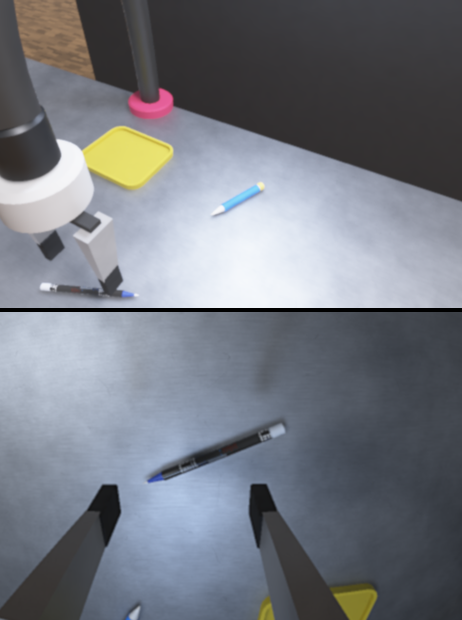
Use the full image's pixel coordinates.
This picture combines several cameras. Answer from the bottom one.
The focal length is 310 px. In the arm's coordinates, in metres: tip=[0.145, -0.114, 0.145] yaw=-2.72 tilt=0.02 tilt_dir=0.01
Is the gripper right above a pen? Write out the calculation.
Pen: pixel (219, 453)
Where the gripper would land: (190, 451)
Gap right in the image ≈ 0.022 m
Gap up in the image ≈ 0.002 m
Image right, in the arm's axes = (cos(yaw), sin(yaw)) = (cos(-2.72), sin(-2.72)) = (-0.912, -0.409)
Image up, in the arm's axes = (-sin(yaw), cos(yaw)) = (0.409, -0.912)
Move = gap right · image right + gap up · image up = 0.022 · (-0.912, -0.409) + 0.002 · (0.409, -0.912) = (-0.019, -0.011) m
Goal = tip + move = (0.145, -0.114) + (-0.019, -0.011) = (0.126, -0.125) m
Length of the move = √((-0.019)² + (-0.011)²) = 0.022 m
Lined up (within 0.02 m)? 0.022 ≥ 0.02, so no
